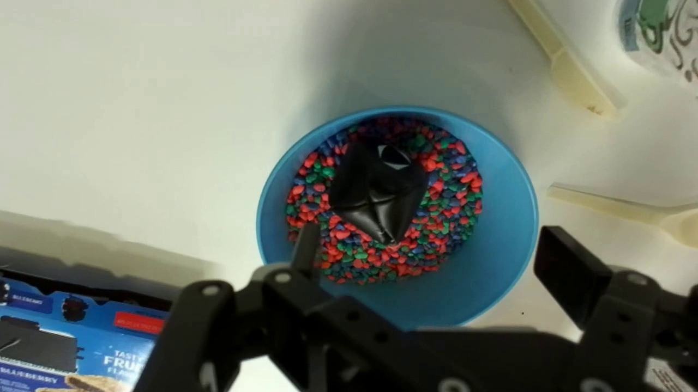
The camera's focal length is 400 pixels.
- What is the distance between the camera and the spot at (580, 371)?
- Somewhere near 0.073 m.
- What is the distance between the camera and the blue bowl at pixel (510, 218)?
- Somewhere near 0.265 m.
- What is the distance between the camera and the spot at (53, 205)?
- Somewhere near 0.326 m.
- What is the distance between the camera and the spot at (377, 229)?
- Somewhere near 0.225 m.
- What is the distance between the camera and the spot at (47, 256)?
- Somewhere near 0.353 m.
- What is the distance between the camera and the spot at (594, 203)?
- Somewhere near 0.306 m.
